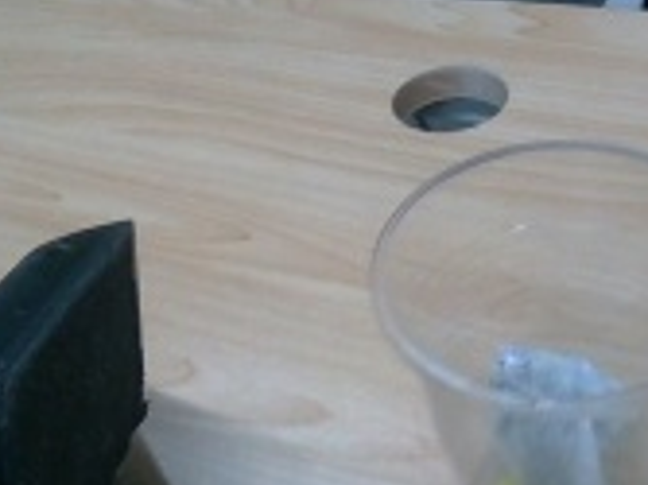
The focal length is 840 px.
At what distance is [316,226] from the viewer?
1.040ft

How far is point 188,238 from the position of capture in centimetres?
32.7

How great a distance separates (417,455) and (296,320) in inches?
2.69

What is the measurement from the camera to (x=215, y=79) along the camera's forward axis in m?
0.411

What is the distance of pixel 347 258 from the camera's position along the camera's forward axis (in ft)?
0.992

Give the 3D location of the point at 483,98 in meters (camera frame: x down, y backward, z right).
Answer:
(-0.063, -0.371, 0.070)

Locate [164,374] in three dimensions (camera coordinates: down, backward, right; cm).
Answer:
(4.3, -27.8, -5.2)

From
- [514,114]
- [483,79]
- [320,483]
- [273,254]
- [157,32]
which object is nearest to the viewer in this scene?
[320,483]

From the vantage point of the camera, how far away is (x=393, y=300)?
0.541 ft

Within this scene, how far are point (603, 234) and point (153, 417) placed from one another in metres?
0.154

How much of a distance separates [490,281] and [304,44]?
0.852ft

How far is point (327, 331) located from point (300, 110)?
13.2 cm

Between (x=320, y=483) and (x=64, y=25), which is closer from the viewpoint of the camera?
(x=320, y=483)

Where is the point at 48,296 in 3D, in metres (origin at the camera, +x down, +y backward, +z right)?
(0.005, -0.081, -0.026)

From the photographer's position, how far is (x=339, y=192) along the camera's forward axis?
0.330 metres

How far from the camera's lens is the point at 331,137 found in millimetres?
357

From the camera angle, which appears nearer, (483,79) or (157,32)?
(483,79)

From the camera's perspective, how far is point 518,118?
1.120 feet

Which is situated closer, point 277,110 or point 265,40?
point 277,110

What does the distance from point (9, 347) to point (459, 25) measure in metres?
0.363

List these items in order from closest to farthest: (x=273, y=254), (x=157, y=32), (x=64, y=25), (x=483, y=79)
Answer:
(x=273, y=254) → (x=483, y=79) → (x=157, y=32) → (x=64, y=25)

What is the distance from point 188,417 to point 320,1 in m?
0.264

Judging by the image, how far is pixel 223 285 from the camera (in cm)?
30.5
